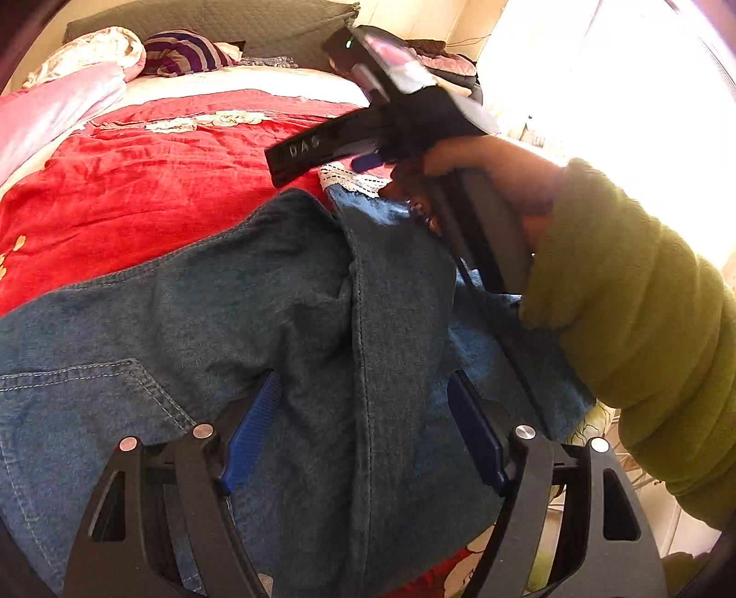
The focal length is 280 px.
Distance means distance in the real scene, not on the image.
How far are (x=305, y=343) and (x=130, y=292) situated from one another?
9.0 cm

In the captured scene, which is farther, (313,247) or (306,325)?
(313,247)

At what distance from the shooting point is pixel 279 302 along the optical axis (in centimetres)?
12.1

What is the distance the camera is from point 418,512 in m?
0.100

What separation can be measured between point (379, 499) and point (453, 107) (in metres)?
0.174

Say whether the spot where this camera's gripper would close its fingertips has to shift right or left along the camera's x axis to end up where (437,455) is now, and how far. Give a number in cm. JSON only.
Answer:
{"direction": "right", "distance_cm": 3.5}

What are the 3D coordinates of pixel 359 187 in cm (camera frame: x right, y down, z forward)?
(-0.5, -10.4, 24.0)

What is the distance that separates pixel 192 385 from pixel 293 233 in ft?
0.327

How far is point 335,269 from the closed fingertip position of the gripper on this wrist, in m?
0.058

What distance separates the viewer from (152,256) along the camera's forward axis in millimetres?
139

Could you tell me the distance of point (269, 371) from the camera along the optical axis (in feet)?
0.343

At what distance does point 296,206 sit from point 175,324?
9.4cm

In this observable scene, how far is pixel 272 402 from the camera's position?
99 mm

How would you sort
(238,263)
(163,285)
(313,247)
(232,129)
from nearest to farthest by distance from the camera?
1. (163,285)
2. (238,263)
3. (313,247)
4. (232,129)

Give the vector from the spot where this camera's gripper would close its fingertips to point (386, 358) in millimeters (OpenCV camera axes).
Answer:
(9, -12, -13)

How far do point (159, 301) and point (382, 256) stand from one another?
4.53 inches

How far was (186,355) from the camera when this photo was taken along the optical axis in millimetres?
93

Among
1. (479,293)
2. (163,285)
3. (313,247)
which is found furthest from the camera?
(479,293)

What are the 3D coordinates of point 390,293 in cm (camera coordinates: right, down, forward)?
(1.2, -0.5, 13.8)

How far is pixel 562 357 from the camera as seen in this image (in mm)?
194

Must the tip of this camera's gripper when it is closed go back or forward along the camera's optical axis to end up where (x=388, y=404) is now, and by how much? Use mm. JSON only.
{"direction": "back", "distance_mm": 23}

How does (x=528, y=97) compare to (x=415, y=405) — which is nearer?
(x=415, y=405)

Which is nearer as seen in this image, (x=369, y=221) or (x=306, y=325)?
(x=306, y=325)

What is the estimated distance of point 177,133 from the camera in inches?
9.90

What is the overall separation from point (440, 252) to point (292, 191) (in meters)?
0.100

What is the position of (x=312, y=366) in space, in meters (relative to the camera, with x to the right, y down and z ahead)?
(-0.022, 0.027, 0.115)

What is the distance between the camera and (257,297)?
0.409 ft
